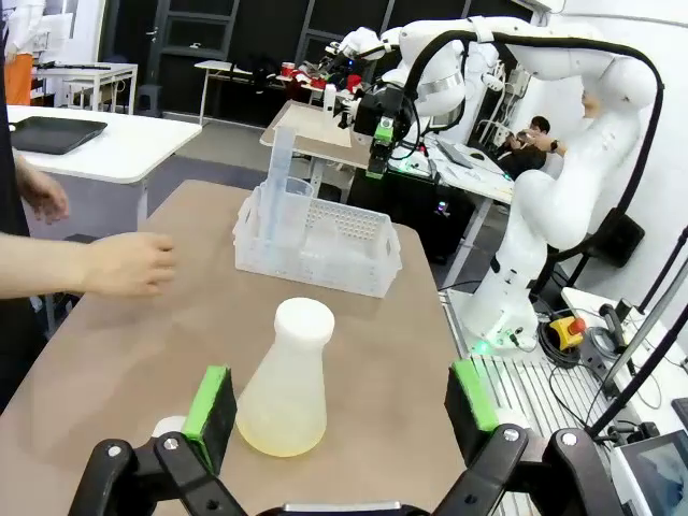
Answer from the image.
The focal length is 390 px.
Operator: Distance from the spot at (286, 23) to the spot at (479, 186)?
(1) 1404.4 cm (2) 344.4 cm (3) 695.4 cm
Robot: (2)
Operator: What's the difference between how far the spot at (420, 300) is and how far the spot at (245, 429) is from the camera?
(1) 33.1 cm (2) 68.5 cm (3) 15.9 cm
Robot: (1)
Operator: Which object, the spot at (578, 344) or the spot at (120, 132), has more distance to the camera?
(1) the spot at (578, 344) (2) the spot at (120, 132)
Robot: (2)
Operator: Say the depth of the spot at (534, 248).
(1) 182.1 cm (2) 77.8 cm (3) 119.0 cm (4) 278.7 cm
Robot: (2)
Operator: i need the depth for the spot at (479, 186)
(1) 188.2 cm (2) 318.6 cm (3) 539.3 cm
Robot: (1)
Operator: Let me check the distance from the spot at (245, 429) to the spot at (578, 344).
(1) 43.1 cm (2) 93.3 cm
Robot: (2)
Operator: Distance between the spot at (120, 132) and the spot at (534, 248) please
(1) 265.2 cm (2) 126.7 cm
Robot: (2)
